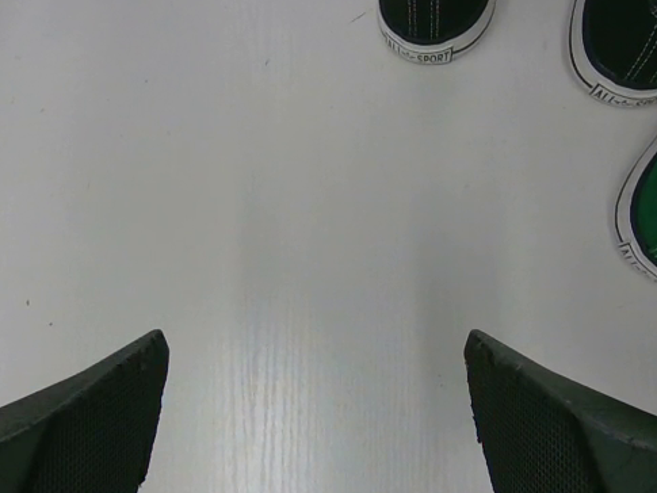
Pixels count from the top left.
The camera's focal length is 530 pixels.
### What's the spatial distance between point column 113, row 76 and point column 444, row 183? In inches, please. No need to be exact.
About 9 in

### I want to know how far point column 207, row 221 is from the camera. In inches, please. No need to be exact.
About 13 in

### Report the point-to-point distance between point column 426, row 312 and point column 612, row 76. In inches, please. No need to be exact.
About 6 in

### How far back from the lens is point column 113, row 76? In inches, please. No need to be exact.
About 14 in

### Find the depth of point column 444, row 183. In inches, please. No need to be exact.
About 12 in

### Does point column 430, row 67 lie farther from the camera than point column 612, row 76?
Yes

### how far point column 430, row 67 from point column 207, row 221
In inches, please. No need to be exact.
About 6 in

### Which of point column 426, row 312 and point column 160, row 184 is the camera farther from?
Point column 160, row 184

